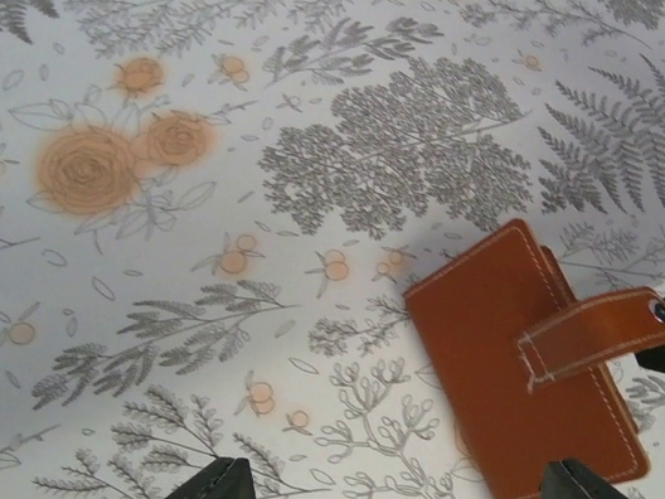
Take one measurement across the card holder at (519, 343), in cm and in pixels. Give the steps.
Physical size ≈ 10.5 cm
Edges: (503, 227), (612, 481)
Size in the image = √((612 − 503)² + (481 − 227)²) = 276 px
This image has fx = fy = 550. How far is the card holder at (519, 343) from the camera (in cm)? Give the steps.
Distance from the camera = focal length × physical size / size in the image = 550 × 10.5 / 276 = 20.9 cm
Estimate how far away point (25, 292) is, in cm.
22.4
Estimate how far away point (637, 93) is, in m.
0.338
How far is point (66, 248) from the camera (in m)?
0.233
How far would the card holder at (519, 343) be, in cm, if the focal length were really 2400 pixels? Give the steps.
Distance from the camera = focal length × physical size / size in the image = 2400 × 10.5 / 276 = 91.3 cm
